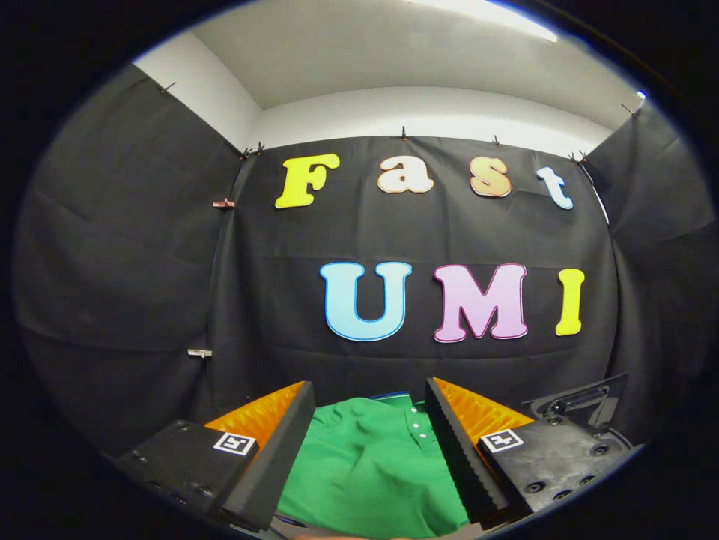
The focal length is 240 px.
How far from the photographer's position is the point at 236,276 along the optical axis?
3.046 ft

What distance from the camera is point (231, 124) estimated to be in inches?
48.47

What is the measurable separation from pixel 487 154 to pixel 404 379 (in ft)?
3.967

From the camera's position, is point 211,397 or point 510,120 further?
point 510,120

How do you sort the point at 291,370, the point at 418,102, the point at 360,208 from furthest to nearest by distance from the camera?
the point at 418,102 → the point at 360,208 → the point at 291,370

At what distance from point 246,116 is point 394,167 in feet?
4.765

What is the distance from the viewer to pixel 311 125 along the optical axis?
4.146ft

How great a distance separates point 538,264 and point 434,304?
0.495 metres

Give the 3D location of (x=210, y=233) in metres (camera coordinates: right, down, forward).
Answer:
(-0.648, -0.182, 0.894)

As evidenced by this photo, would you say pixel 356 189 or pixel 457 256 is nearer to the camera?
pixel 457 256

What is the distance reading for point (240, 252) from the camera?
960 mm

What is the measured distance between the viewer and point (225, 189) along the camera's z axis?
968 mm

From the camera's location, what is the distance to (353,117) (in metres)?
1.217

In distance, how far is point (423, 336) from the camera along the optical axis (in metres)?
0.801

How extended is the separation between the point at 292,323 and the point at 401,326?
403 mm

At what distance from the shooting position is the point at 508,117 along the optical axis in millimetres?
1030

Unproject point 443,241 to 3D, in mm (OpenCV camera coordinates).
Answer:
(317, -123, 868)

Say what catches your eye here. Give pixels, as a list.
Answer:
- green shirt (365,469)
